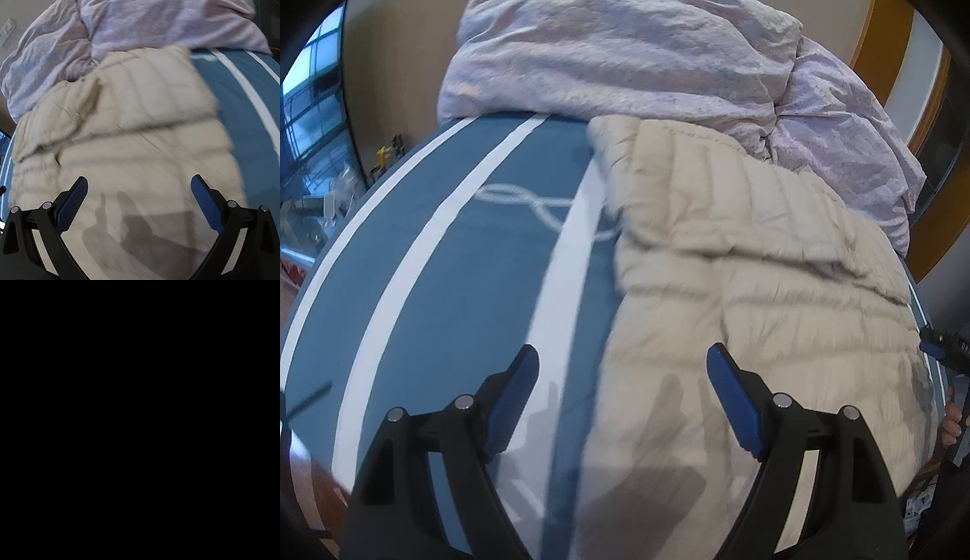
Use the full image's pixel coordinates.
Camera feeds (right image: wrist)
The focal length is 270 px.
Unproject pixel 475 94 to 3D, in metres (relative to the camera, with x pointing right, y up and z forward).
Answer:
(-0.250, 0.317, 0.314)

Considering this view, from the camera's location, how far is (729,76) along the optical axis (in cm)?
31.9

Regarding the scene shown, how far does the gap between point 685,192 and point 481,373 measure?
0.218 meters

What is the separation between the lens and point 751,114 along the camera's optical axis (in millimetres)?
362

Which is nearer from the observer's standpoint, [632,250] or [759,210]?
[632,250]

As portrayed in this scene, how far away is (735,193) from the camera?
9.51 inches

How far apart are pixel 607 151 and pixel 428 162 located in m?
0.248

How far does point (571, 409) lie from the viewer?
13.9cm

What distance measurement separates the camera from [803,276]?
0.672ft

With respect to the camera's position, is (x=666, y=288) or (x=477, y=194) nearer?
(x=666, y=288)

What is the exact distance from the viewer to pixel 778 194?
0.792 ft

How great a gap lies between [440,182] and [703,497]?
1.193 feet

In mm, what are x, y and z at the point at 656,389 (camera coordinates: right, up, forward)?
(18, -59, 134)

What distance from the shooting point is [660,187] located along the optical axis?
21.5 cm

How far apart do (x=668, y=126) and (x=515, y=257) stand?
0.918 ft

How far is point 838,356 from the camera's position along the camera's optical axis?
164 mm

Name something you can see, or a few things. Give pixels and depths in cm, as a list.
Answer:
- crumpled pale lilac duvet (617, 60): 31.4 cm
- cream quilted puffer jacket (746, 267): 19.9 cm

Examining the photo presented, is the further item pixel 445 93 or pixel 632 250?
pixel 445 93
